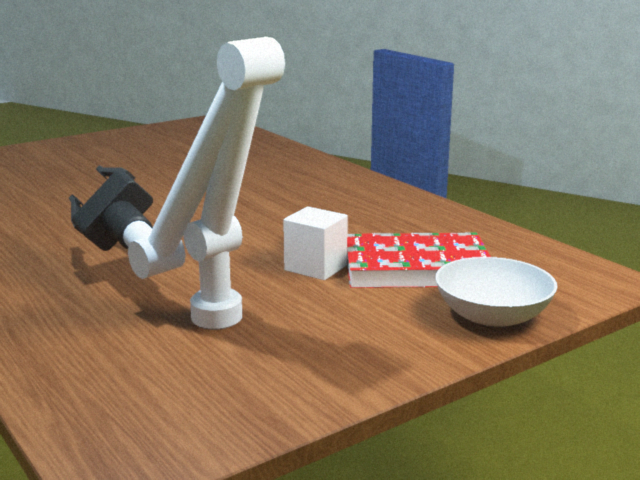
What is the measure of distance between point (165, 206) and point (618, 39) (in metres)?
2.691

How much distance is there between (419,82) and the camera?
2535 mm

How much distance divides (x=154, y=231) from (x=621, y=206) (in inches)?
107.74

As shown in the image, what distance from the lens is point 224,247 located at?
3.663 feet

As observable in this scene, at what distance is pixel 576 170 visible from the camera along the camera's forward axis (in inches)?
139.92

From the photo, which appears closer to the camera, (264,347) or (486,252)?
(264,347)

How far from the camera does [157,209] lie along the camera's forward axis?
5.235 ft

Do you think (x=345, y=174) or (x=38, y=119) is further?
(x=38, y=119)

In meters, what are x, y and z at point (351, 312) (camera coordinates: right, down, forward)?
(0.044, 0.102, 1.195)

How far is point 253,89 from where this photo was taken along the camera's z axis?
3.213 feet

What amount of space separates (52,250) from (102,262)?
0.107 m

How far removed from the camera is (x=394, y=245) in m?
1.351

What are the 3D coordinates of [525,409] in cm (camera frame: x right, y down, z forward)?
(49.8, 41.1, 206.7)

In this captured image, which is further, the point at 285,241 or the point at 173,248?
the point at 285,241

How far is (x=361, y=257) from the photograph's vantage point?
4.283 feet

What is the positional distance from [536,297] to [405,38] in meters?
2.747

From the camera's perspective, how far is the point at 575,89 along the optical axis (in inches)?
135.84
